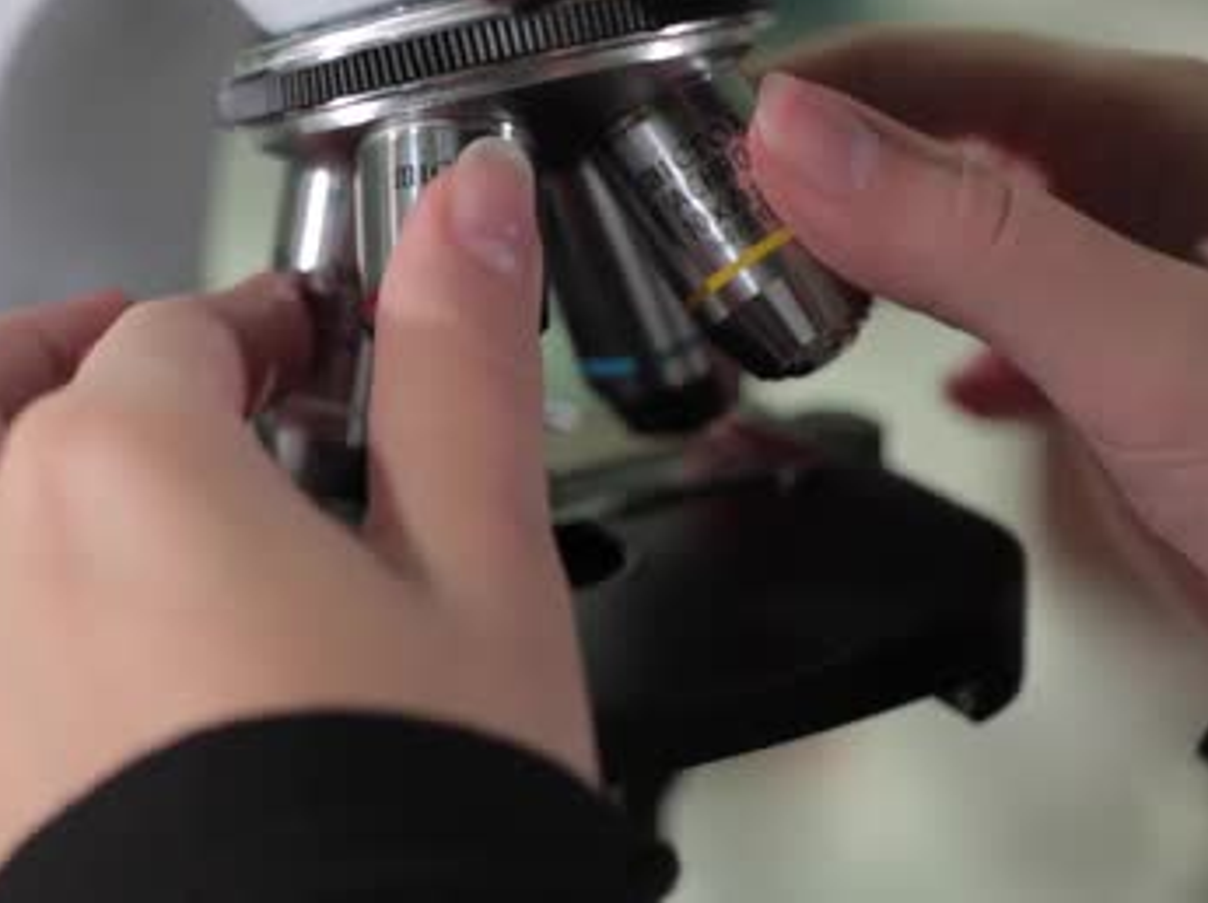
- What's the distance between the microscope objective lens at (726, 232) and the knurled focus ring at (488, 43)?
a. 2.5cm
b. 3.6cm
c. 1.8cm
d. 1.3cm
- b. 3.6cm
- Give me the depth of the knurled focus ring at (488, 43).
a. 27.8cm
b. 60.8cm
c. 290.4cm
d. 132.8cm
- a. 27.8cm
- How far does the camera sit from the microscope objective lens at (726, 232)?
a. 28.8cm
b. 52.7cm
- a. 28.8cm
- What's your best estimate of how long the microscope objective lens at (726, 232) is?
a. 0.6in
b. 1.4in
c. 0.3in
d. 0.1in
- b. 1.4in
